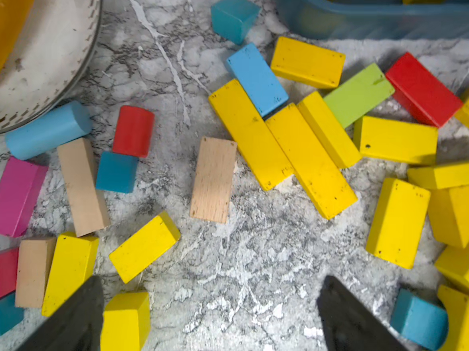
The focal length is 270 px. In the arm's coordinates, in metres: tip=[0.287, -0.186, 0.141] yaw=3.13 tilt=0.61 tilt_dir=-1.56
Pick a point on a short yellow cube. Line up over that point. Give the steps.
Short yellow cube: at (124, 323)
Spot straight below the gripper: (209, 222)
Gap right in the image ≈ -0.062 m
Gap up in the image ≈ -0.063 m
Image right, in the arm's axes = (cos(yaw), sin(yaw)) = (cos(3.13), sin(3.13)) = (-1.000, 0.012)
Image up, in the arm's axes = (-sin(yaw), cos(yaw)) = (-0.012, -1.000)
Move = gap right * image right + gap up * image up = -0.062 * (-1.000, 0.012) + (-0.063) * (-0.012, -1.000) = (0.063, 0.062) m
New position = tip + move = (0.287, -0.186) + (0.063, 0.062) = (0.350, -0.124) m
Length of the move = sqrt(0.063^2 + 0.062^2) = 0.088 m
Lined up already (within 0.02 m)? 0.088 >= 0.02, so no
